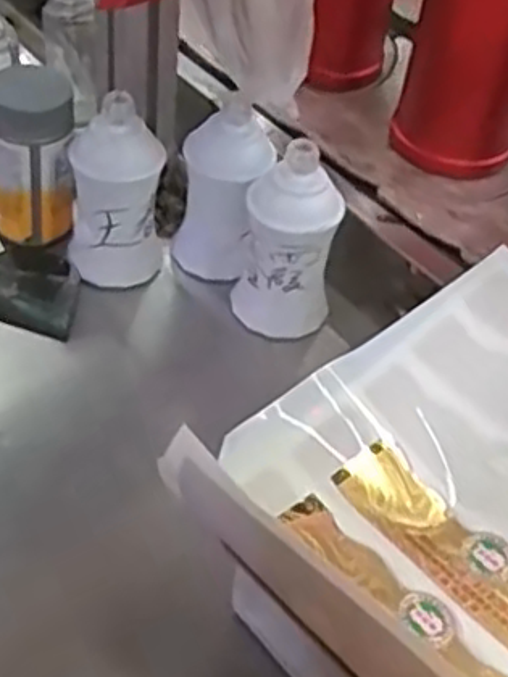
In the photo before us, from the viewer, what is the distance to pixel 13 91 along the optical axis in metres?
0.533

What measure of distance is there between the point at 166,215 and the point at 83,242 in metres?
0.080

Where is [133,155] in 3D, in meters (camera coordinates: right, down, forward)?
(-0.070, -0.106, 0.523)

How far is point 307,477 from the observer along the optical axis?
408mm

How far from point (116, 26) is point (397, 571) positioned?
1.175 ft

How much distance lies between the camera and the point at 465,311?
493mm

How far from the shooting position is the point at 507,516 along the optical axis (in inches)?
16.62

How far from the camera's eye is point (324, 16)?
0.677 m

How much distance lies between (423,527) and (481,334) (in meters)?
0.124

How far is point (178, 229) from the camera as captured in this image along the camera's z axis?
605mm

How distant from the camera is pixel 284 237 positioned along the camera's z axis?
20.39 inches

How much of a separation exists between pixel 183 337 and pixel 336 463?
17.9 centimetres

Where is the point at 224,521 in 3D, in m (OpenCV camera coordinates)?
(-0.011, 0.067, 0.341)

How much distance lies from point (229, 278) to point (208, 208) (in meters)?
0.050

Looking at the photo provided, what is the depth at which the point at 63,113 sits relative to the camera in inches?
21.28

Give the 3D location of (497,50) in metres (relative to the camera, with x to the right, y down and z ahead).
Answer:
(0.157, -0.186, 0.587)

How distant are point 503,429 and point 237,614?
0.155 m

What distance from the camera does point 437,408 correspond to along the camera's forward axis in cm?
44.9
